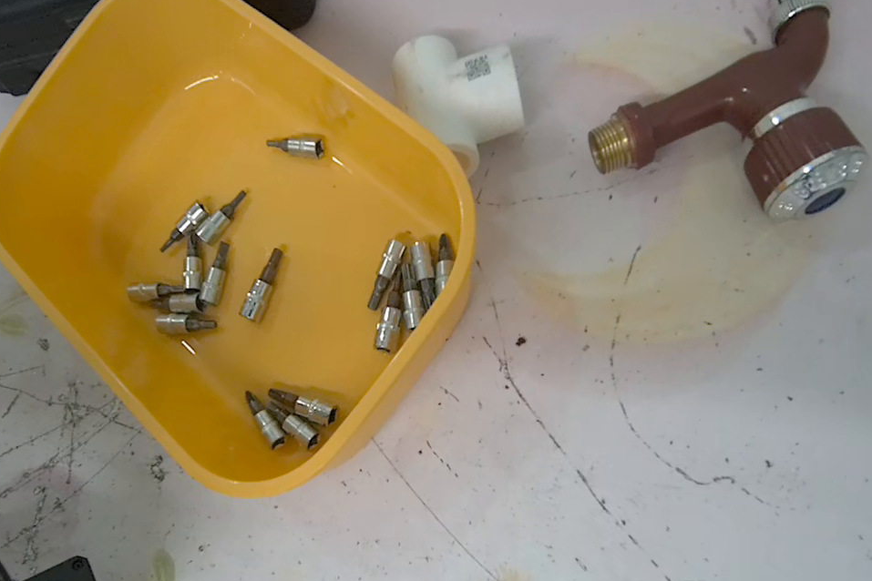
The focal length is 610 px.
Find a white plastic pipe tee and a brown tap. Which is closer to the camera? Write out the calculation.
White plastic pipe tee: pixel (454, 94), depth ≈ 28.3 cm
Brown tap: pixel (806, 155), depth ≈ 23.6 cm
Depths: 23.6 < 28.3
Answer: brown tap
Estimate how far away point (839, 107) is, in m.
0.271
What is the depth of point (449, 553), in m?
0.282
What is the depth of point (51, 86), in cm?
31.4
